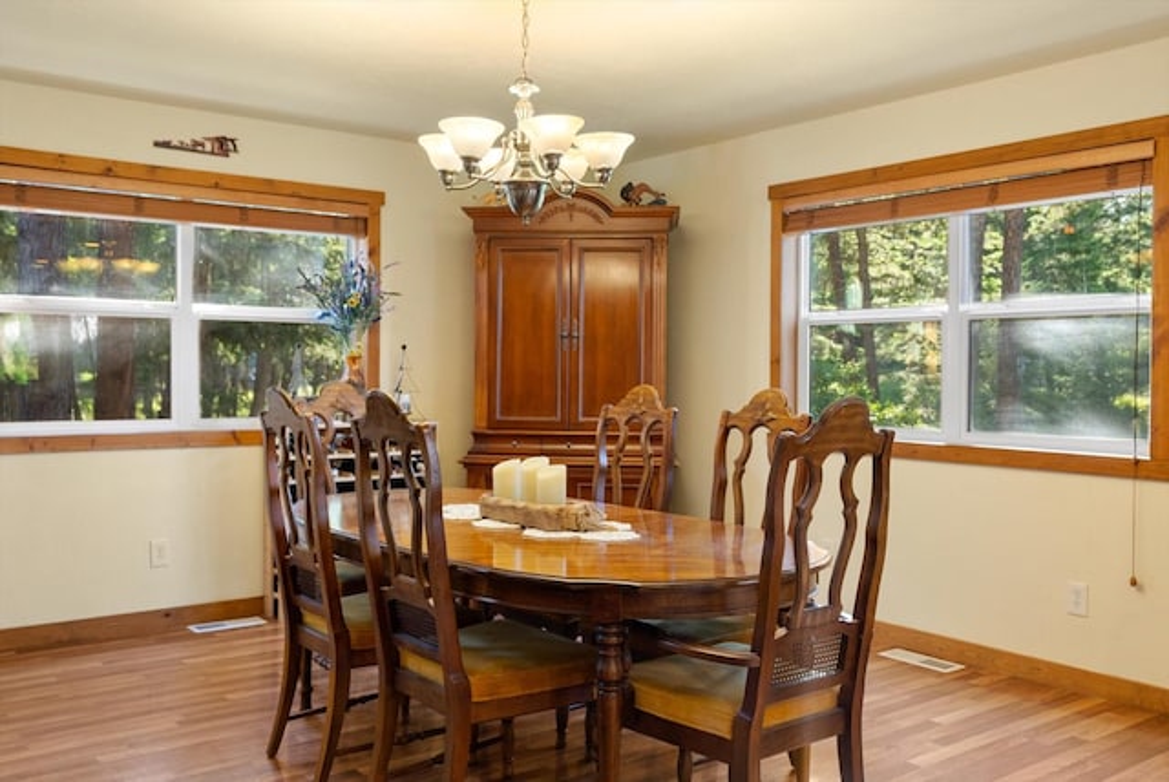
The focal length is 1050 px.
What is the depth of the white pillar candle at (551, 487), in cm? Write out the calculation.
Edge pixels: (551, 464), (551, 504)
True size ≈ 12.0 cm
Apparent size = 504 - 464 = 40 px
Distance from the camera = focal length * true size / apparent size = 1050 * 12.0 / 40 = 315.0 cm
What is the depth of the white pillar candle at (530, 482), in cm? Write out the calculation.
Edge pixels: (539, 456), (523, 501)
True size ≈ 14.4 cm
Apparent size = sqrt((539 - 523)^2 + (501 - 456)^2) = 48 px
Distance from the camera = focal length * true size / apparent size = 1050 * 14.4 / 48 = 315.0 cm
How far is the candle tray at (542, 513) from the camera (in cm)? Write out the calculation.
Edge pixels: (480, 511), (605, 517)
True size ≈ 36.0 cm
Apparent size = sqrt((605 - 480)^2 + (517 - 511)^2) = 125 px
Distance from the camera = focal length * true size / apparent size = 1050 * 36.0 / 125 = 302.4 cm
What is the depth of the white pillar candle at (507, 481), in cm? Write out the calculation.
Edge pixels: (506, 460), (506, 499)
True size ≈ 12.0 cm
Apparent size = 499 - 460 = 39 px
Distance from the camera = focal length * true size / apparent size = 1050 * 12.0 / 39 = 323.1 cm
